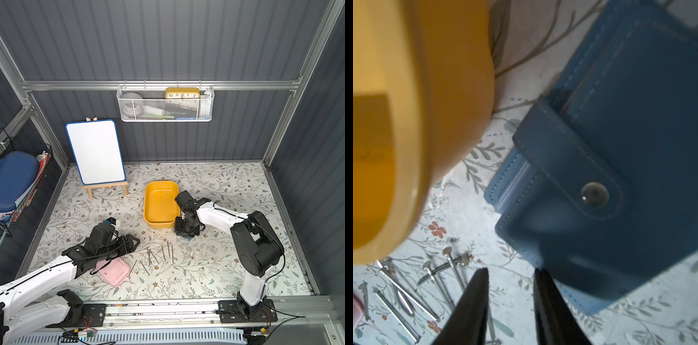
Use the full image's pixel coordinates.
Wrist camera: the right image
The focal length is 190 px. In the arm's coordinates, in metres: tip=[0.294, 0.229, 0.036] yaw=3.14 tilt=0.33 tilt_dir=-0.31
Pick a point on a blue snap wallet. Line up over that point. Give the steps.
Blue snap wallet: at (664, 148)
Spot straight below the gripper: (520, 265)
Error right in the picture ≈ 0.049 m
Error up in the picture ≈ 0.064 m
Picture right, in the arm's axes = (cos(yaw), sin(yaw)) = (cos(3.14), sin(3.14)) = (-1.000, 0.002)
Picture up, in the arm's axes = (-sin(yaw), cos(yaw)) = (-0.002, -1.000)
Move = error right × picture right + error up × picture up = 0.049 × (-1.000, 0.002) + 0.064 × (-0.002, -1.000) = (-0.049, -0.064) m
New position = tip + move = (0.294, 0.229) + (-0.049, -0.064) = (0.245, 0.165) m
Distance to move = √((-0.049)² + (-0.064)²) = 0.081 m
Lined up to begin with (within 0.02 m)? 0.081 ≥ 0.02, so no
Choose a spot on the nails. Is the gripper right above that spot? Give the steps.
Nails: at (410, 295)
Spot straight below the gripper: (520, 265)
Error right in the picture ≈ -0.111 m
Error up in the picture ≈ -0.088 m
Picture right, in the arm's axes = (cos(yaw), sin(yaw)) = (cos(3.14), sin(3.14)) = (-1.000, 0.002)
Picture up, in the arm's axes = (-sin(yaw), cos(yaw)) = (-0.002, -1.000)
Move = error right × picture right + error up × picture up = -0.111 × (-1.000, 0.002) + (-0.088) × (-0.002, -1.000) = (0.111, 0.088) m
New position = tip + move = (0.294, 0.229) + (0.111, 0.088) = (0.405, 0.317) m
Distance to move = √(0.111² + 0.088²) = 0.142 m
Lined up (within 0.02 m)? 0.142 ≥ 0.02, so no
